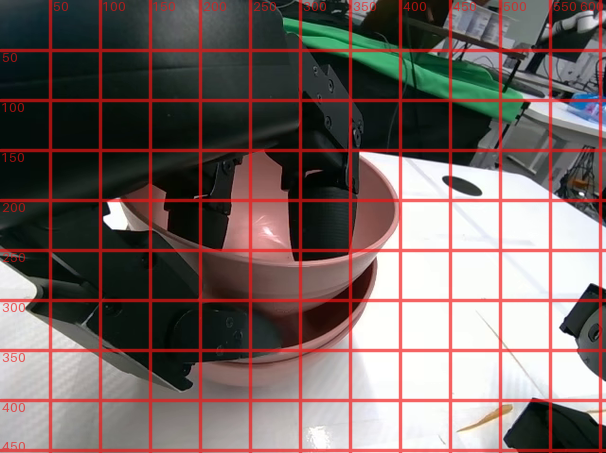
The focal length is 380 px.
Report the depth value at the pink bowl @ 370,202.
Roughly 0.19 metres

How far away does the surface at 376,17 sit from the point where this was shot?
Roughly 1.08 metres

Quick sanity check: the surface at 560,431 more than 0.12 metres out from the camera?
Yes

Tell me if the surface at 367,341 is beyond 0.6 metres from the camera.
No

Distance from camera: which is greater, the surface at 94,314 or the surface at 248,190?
The surface at 248,190

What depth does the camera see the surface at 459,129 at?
Roughly 0.95 metres

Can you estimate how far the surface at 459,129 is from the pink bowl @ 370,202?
Roughly 0.87 metres

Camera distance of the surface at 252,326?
Roughly 0.12 metres

